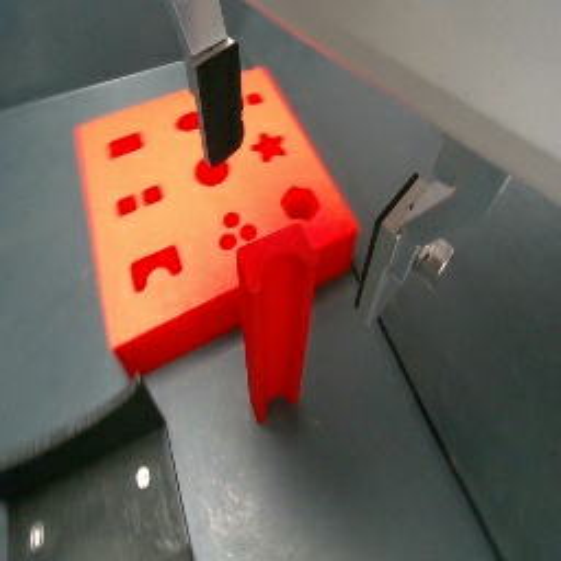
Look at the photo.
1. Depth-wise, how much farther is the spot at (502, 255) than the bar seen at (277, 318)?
1.7 in
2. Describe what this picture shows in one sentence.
A robot gripper's open jaws are above a dark grey surface, with an upright red peg that has a curved groove standing in front of an orange-red board with holes of different shapes.
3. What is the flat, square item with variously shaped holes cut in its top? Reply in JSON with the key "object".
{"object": "shape-sorting board"}
